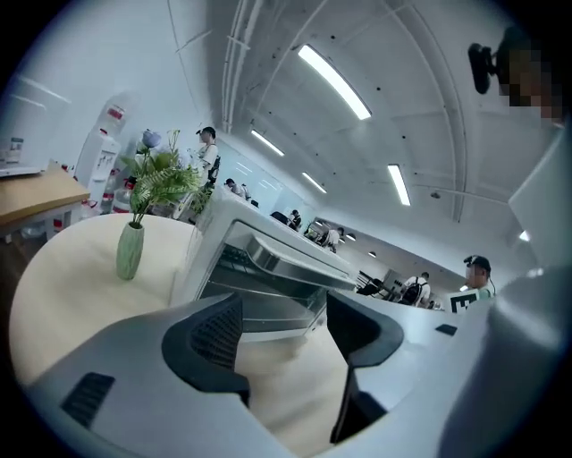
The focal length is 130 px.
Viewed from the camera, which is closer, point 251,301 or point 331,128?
point 251,301

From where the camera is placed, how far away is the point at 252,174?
4979 mm

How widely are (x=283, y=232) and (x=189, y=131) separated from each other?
4.28 meters

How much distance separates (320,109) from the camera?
9.052 feet

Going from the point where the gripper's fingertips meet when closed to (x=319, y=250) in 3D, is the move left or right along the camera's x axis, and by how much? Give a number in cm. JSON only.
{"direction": "right", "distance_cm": 5.3}

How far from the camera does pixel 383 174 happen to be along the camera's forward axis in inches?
139.70

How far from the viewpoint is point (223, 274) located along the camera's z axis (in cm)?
17.3

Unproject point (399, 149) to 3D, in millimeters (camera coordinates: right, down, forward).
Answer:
(2719, -1877, 2395)

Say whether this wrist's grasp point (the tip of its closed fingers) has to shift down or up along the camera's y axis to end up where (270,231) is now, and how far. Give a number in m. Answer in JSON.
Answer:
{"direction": "up", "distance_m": 0.049}

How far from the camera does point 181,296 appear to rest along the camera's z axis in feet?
0.42

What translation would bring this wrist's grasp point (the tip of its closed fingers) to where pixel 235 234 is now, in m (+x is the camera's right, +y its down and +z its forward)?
(-0.066, -0.045, 0.042)

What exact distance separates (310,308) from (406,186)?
3.36 m

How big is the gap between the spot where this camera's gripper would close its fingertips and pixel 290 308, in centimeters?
21.4

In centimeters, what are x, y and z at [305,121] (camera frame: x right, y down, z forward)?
(60.3, -326.7, 347.4)

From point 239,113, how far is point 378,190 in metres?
5.61

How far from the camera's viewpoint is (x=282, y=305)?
0.27m

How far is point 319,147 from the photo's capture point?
170.76 inches

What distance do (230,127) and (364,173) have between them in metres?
4.88

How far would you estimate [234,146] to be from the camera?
14.570ft

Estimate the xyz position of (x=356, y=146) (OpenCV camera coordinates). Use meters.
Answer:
(2.040, -2.366, 3.293)

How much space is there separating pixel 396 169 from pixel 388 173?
5.797 feet

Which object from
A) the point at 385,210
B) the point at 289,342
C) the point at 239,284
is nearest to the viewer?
the point at 239,284

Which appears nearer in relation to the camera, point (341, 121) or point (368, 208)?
point (341, 121)

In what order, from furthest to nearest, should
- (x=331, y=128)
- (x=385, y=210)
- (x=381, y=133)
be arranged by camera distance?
1. (x=385, y=210)
2. (x=331, y=128)
3. (x=381, y=133)

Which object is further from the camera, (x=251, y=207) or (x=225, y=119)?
(x=225, y=119)

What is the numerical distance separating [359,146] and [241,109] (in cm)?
389.5

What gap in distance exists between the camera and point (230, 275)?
0.18m
